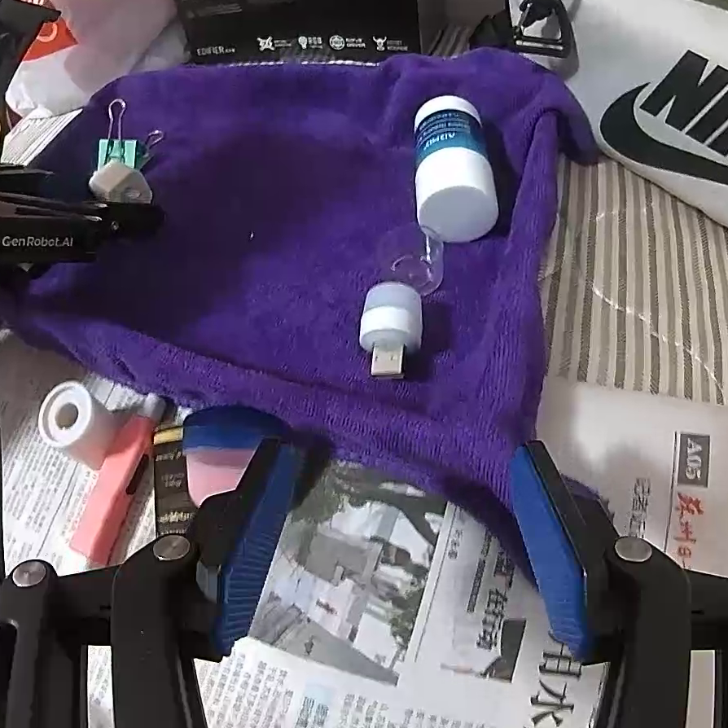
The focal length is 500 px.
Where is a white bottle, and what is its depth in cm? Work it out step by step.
Location: (453, 168)
Endpoints: (416, 171), (490, 167)
Span in pixels = √((490 - 416)² + (171 - 167)²) = 74 px
Physical span ≈ 3.3 cm
Distance = focal length · physical span / span in pixels = 500 · 3.3 / 74 = 22.3 cm
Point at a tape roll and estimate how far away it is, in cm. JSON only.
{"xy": [76, 425], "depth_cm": 16.3}
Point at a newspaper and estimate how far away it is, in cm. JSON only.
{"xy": [398, 682], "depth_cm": 13.4}
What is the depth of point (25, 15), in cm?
12.2
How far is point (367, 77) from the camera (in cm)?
27.0
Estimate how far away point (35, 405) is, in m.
0.20
